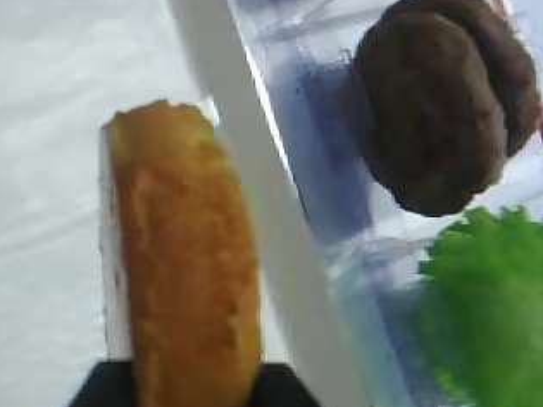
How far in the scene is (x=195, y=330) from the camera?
10.3 centimetres

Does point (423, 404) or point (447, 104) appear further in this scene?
point (423, 404)

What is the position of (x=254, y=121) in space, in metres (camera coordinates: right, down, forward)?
(-0.008, -0.036, 0.372)

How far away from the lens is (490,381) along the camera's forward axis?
39.6 cm

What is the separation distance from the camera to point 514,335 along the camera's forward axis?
0.382 metres

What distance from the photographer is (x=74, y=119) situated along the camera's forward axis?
338 millimetres

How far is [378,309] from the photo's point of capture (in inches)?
16.25

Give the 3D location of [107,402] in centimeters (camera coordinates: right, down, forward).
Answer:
(-2.0, 2.4, 10.0)

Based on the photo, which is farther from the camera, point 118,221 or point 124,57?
point 124,57

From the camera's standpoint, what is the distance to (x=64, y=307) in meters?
0.319

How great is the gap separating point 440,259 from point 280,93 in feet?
0.345

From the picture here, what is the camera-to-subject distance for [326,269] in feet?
1.209

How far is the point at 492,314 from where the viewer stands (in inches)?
15.14

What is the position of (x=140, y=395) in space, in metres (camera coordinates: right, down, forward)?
(-0.016, 0.024, 0.104)

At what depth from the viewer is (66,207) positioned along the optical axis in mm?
328

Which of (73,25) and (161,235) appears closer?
(161,235)

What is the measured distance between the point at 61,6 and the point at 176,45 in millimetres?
55

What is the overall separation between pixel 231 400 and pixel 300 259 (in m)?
0.268

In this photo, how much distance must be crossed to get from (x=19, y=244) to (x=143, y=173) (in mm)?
222

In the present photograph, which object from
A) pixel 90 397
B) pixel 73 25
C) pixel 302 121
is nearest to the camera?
pixel 90 397

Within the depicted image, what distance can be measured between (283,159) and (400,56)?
0.065m

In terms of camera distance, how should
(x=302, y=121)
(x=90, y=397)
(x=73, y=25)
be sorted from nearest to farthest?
(x=90, y=397)
(x=73, y=25)
(x=302, y=121)

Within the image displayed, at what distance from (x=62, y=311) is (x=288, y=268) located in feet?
0.344
